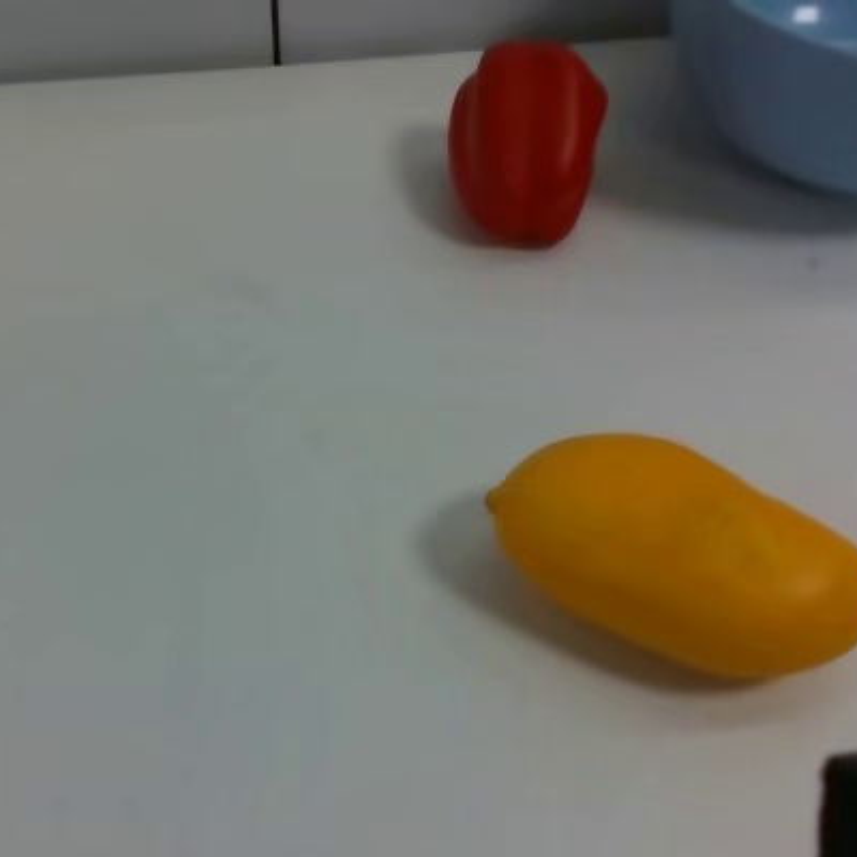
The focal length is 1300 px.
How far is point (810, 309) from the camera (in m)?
0.54
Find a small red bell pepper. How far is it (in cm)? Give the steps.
Location: (530, 140)
Edges: (448, 125), (594, 158)
Span in the image = sqrt((594 - 448)^2 + (158 - 125)^2) = 150 px
Real span ≈ 6.5 cm
Distance from the camera = focal length * real span / span in the image = 1300 * 6.5 / 150 = 56.3 cm
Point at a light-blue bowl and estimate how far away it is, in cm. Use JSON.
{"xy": [847, 88], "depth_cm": 49.8}
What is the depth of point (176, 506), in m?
0.46
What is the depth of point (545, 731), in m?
0.40
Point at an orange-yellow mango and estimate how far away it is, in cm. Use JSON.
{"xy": [686, 553], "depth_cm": 37.0}
